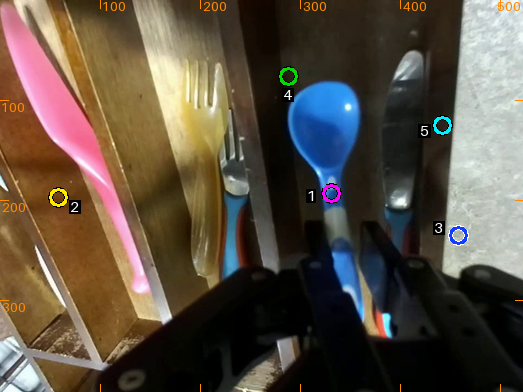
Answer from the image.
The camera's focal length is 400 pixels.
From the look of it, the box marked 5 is 5.7 in from the camera.
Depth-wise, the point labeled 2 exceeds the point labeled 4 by 2.6 in.
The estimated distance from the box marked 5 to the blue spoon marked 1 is 1.9 in.
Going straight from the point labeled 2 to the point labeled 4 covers 6.2 in.
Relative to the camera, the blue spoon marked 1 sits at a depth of 6.4 in.
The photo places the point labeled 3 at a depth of 36.2 in.
